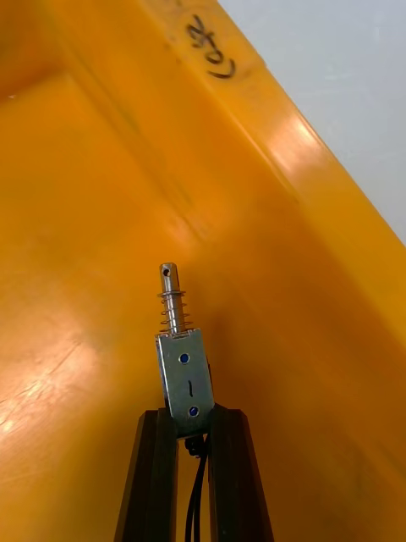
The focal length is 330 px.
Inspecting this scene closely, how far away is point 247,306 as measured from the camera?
133 millimetres

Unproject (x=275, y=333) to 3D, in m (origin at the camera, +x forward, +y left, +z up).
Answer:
(0.132, -0.032, -0.028)

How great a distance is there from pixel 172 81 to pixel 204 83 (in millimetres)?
13

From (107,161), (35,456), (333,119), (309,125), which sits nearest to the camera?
(309,125)

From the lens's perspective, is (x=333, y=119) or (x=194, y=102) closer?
(x=194, y=102)

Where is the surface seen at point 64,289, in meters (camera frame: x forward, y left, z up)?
(0.125, 0.049, -0.010)

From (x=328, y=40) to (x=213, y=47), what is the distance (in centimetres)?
12.7

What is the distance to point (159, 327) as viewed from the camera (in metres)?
0.128

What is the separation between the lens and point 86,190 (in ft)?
0.433

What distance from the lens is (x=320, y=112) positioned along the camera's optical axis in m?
0.157

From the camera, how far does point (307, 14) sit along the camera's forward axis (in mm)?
165

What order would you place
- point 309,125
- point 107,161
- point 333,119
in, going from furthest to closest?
point 333,119 > point 107,161 > point 309,125

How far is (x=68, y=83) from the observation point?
0.137 meters

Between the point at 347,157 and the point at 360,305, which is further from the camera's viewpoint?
the point at 347,157

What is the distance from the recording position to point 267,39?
6.26 inches

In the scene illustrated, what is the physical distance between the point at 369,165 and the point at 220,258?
0.089 m

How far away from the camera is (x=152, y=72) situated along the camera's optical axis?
0.281 feet

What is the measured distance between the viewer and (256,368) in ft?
0.429

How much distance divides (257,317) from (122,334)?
53mm

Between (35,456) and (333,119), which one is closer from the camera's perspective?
(35,456)

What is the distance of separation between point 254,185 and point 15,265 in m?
0.094

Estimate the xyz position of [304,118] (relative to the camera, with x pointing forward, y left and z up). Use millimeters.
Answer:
(75, -25, 33)
